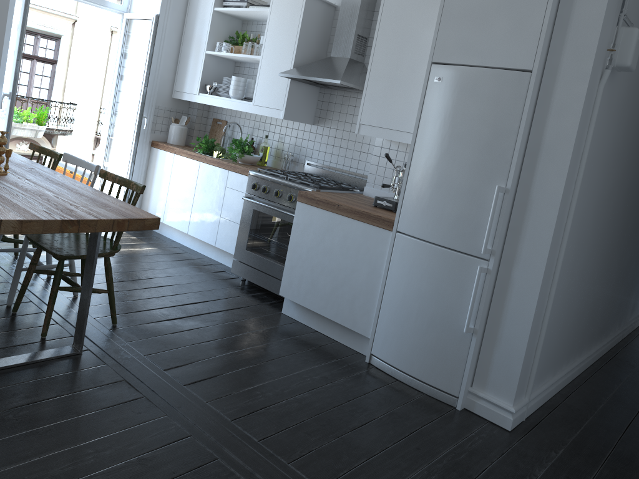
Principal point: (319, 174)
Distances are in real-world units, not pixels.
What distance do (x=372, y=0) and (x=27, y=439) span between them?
3674 mm

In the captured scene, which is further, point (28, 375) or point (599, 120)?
point (599, 120)

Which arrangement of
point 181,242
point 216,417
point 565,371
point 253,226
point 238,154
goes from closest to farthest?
point 216,417, point 565,371, point 253,226, point 238,154, point 181,242

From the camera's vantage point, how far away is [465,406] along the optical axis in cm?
294

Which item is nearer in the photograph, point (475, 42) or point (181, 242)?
point (475, 42)

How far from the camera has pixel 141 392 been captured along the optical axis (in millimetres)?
2476

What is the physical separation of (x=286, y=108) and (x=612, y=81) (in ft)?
7.88

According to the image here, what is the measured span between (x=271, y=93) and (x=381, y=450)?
9.78ft

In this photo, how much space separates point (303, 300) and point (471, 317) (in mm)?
1180

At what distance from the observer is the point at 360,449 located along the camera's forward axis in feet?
7.76

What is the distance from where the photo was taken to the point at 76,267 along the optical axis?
155 inches

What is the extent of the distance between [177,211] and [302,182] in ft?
4.88

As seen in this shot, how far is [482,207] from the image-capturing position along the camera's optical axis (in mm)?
2881

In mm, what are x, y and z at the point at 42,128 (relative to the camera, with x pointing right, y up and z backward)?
(-3102, 513, -6144)

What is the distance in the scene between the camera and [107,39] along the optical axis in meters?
13.4

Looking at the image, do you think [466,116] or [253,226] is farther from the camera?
[253,226]

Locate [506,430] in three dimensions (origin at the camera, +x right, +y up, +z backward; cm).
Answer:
(95, -131, -279)

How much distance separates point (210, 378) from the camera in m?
2.74

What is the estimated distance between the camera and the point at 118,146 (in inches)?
611

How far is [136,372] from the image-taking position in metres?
2.64

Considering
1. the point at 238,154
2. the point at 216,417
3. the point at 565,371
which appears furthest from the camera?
the point at 238,154

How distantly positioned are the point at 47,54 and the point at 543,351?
1272 centimetres

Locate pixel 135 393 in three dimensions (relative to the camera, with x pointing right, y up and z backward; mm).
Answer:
(-826, -985, -2461)
